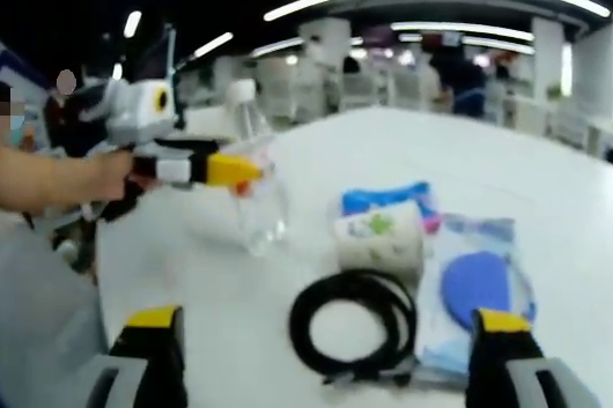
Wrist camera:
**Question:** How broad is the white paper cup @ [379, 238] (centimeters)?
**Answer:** 8.3 cm.

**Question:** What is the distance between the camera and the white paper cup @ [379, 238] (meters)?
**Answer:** 0.216 m.

